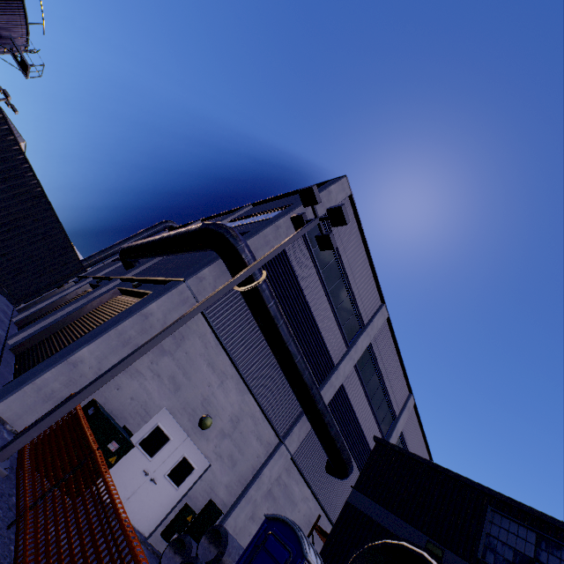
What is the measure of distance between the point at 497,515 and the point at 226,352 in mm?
9920

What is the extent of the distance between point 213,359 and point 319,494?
9.73 m

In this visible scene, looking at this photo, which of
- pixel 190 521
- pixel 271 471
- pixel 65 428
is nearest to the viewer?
pixel 65 428

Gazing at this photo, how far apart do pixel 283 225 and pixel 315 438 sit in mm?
10177

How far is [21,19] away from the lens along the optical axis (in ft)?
66.9

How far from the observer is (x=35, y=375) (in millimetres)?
6566

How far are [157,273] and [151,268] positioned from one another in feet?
7.55

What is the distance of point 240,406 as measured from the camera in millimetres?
10547

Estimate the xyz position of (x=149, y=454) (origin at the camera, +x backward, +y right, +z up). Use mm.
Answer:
(-8508, -4001, -5198)

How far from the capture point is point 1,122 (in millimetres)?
6184

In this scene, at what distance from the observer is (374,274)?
1667 centimetres

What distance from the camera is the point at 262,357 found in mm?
11211

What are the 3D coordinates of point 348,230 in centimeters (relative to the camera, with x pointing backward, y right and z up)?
(-1502, 354, 275)

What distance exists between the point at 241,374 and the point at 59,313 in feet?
31.0

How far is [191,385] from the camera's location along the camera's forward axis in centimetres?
923

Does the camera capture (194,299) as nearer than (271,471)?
Yes

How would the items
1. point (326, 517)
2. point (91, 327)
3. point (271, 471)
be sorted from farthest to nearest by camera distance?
point (326, 517) > point (271, 471) > point (91, 327)

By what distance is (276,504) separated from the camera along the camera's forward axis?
11.9 meters

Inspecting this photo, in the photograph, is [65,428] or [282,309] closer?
[65,428]

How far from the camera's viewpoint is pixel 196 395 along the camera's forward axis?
934 cm

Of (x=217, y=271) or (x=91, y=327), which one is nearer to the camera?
(x=217, y=271)

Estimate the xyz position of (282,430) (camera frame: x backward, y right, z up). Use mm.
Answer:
(-12047, 19, -6343)

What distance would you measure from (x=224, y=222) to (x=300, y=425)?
12948 millimetres
